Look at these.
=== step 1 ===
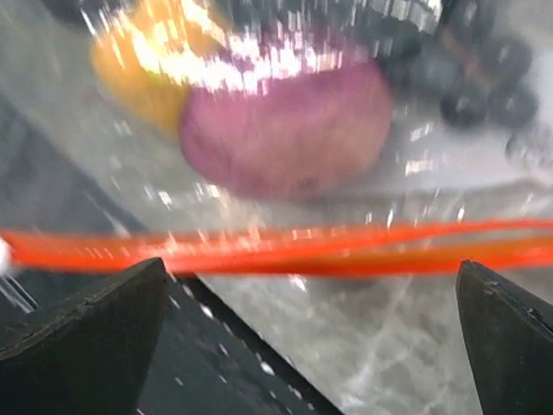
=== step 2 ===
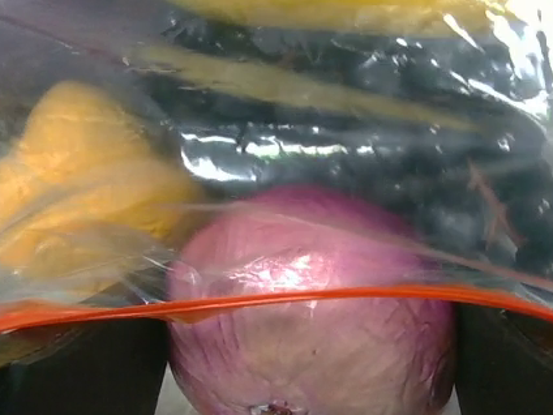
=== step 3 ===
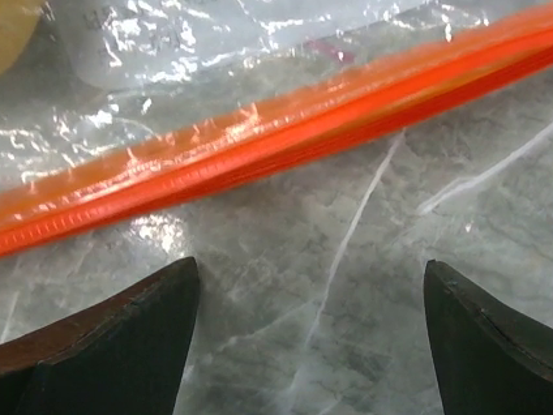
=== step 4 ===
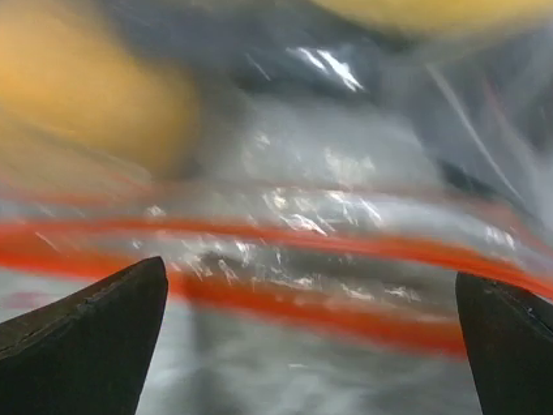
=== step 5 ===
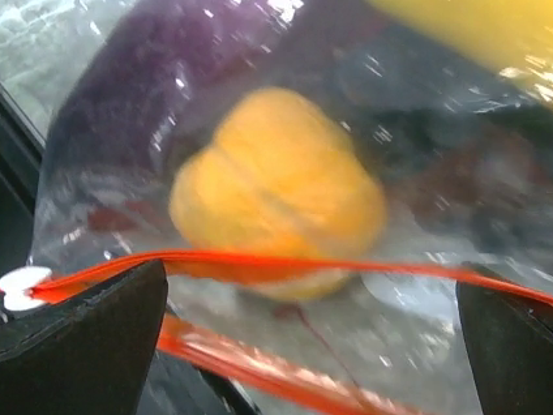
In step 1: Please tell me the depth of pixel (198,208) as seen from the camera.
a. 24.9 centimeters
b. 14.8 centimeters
a
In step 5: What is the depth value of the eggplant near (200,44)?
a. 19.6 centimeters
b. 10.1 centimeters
a
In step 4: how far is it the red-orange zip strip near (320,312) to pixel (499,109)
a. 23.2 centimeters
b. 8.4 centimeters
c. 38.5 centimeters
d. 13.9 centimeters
b
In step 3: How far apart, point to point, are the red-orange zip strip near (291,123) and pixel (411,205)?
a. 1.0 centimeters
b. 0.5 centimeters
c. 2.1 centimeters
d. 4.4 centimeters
d
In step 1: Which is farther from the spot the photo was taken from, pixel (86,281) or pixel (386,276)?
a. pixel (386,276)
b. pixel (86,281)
b
